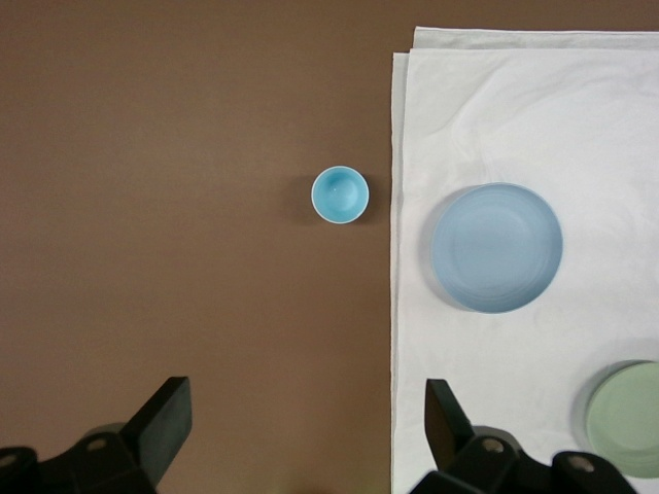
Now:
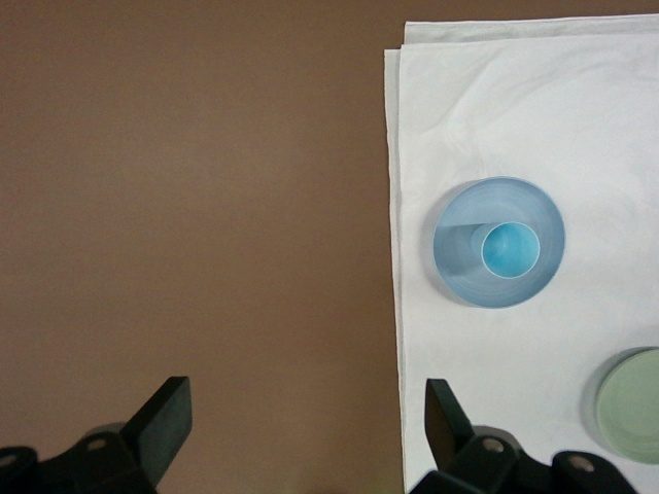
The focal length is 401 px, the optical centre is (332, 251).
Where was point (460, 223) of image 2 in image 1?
[460, 227]
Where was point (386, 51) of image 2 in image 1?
[395, 55]
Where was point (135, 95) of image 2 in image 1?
[145, 84]
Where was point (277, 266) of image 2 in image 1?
[276, 260]
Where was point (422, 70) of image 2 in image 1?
[429, 74]
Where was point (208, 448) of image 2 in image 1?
[197, 439]
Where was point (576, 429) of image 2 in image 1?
[565, 439]
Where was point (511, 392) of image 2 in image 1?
[502, 398]
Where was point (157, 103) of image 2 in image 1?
[166, 93]
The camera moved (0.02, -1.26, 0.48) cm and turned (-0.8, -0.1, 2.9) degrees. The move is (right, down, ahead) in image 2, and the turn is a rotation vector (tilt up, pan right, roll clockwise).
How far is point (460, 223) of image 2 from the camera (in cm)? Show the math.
In image 1: (460, 227)
Lens distortion: small
Corrected for the turn = (460, 227) rotated by (0.8, 0.1, -2.9) degrees = (459, 215)
Parallax in y = 215 - 223 = -8 px, too small to triangulate
Depth by eye ~ 60.2 cm
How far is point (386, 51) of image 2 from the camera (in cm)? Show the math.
In image 1: (395, 55)
Lens distortion: small
Corrected for the turn = (395, 55) rotated by (0.8, 0.1, -2.9) degrees = (386, 45)
Parallax in y = 45 - 51 = -6 px, too small to triangulate
Depth by eye ~ 57.2 cm
